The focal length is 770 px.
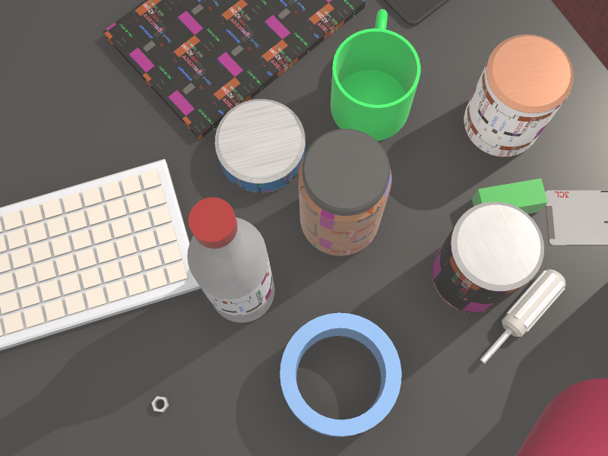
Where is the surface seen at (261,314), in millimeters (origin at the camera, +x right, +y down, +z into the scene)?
(-38, 79, 704)

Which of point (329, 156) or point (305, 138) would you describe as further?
point (305, 138)

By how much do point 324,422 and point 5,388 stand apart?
0.291 m

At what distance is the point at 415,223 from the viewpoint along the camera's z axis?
73.3 centimetres

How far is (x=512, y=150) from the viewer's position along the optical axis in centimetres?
73.0

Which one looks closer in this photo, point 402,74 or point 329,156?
point 329,156

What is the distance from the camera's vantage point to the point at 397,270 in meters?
0.721

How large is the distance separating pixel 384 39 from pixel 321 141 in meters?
0.161

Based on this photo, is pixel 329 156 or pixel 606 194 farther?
pixel 606 194

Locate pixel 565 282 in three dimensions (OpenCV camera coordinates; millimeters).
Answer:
(235, 49, 696)

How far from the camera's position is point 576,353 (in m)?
0.699

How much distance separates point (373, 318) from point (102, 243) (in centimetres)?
25.9

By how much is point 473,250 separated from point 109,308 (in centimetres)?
32.7

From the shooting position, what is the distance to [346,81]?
77.0 centimetres

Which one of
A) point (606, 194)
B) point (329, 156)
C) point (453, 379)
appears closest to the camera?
point (329, 156)

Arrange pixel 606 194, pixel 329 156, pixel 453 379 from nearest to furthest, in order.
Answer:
pixel 329 156, pixel 453 379, pixel 606 194

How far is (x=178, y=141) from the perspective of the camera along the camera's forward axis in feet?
2.487

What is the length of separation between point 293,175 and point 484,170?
185 millimetres

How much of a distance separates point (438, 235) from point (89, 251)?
326 millimetres

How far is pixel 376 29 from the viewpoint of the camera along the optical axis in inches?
27.68

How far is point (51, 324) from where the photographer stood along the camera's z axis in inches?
27.38

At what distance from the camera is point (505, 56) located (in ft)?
2.161

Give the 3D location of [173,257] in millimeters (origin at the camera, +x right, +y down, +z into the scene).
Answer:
(-120, 27, 709)
